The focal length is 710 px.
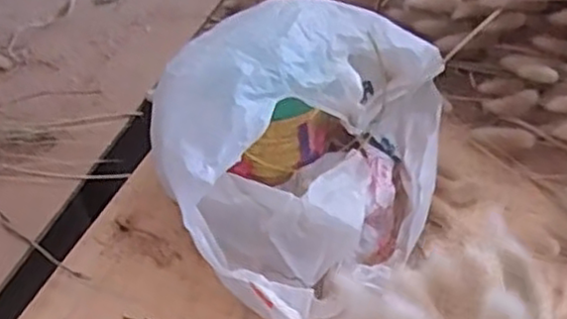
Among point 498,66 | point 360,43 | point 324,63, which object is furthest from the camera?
point 498,66

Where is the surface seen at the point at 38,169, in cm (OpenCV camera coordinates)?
(-20.1, 0.8, 56.1)

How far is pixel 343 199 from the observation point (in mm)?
496

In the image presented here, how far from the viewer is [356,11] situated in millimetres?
559

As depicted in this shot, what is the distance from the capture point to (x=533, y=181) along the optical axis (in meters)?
0.575

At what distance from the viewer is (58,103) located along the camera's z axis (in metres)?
0.611

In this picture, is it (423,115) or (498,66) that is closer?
(423,115)

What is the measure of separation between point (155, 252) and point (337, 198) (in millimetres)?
150

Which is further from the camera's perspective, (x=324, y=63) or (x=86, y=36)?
(x=86, y=36)

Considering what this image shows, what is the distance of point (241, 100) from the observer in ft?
1.483

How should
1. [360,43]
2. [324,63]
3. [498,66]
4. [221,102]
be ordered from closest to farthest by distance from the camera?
[221,102], [324,63], [360,43], [498,66]

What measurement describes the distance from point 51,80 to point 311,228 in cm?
30.5

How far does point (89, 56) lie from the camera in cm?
67.0

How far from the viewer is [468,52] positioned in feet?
2.209

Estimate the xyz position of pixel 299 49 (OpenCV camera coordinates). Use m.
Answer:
(0.011, -0.076, 0.491)

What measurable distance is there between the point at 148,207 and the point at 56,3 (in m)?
0.308

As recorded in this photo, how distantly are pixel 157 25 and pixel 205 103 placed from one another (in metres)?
0.293

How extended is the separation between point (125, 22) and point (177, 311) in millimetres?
342

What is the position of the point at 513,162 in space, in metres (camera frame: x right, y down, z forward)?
(0.190, 0.003, 0.616)

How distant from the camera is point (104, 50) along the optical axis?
26.75 inches

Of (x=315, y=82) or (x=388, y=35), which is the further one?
(x=388, y=35)

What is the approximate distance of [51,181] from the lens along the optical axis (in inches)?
21.76

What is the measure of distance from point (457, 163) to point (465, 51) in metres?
0.124
